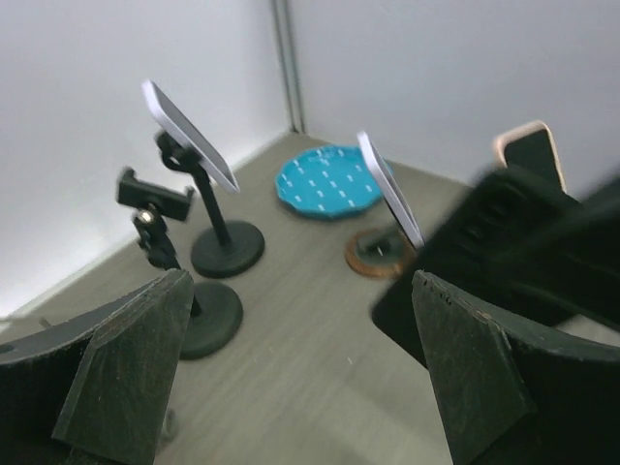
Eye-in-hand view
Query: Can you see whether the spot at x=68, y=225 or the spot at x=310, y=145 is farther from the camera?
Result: The spot at x=310, y=145.
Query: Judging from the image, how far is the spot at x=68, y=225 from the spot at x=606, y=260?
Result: Around 0.641 meters.
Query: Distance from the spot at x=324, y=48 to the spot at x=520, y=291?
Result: Around 0.662 meters.
